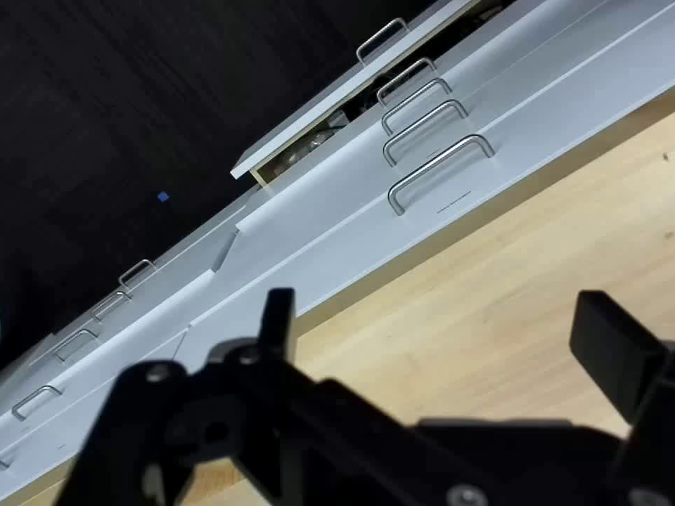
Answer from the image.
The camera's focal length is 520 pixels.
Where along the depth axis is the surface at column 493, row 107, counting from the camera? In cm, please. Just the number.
57.8
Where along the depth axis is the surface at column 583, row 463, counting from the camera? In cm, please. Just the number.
8.6
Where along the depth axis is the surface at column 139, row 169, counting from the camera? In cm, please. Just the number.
131.6
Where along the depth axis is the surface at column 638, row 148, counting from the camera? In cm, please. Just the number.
35.6
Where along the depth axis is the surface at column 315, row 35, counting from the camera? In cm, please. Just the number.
113.2
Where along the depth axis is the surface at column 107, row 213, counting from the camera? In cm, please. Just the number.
138.2
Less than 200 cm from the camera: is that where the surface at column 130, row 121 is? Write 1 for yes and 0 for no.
1
